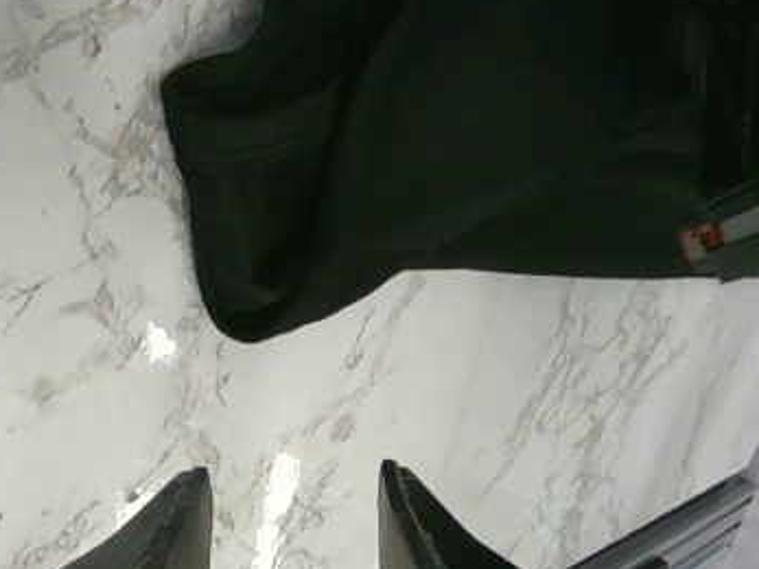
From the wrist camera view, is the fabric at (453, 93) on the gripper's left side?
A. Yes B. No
B. No
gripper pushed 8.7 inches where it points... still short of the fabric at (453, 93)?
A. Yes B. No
B. No
